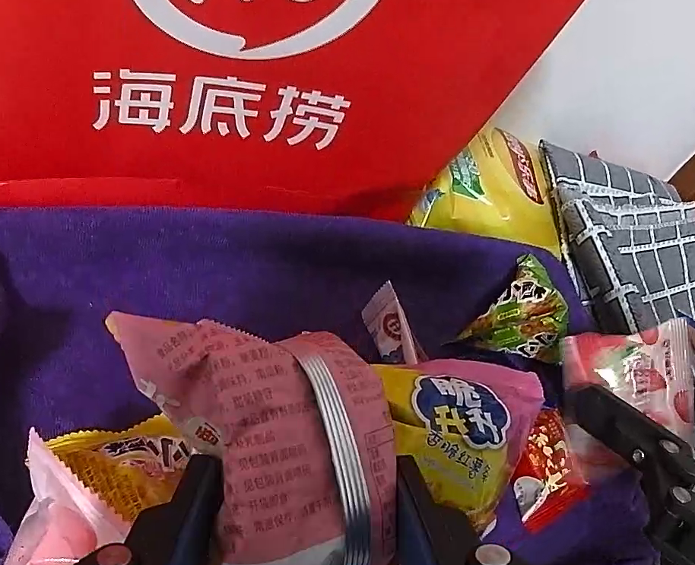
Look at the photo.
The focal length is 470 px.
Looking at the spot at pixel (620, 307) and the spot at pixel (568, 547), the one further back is the spot at pixel (620, 307).
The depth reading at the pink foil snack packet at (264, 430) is 0.10 metres.
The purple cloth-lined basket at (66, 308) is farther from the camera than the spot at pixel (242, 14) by 0.05 metres.
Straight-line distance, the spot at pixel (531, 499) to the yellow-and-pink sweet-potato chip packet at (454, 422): 0.10 metres.
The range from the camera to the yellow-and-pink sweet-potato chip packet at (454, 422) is 0.14 metres.
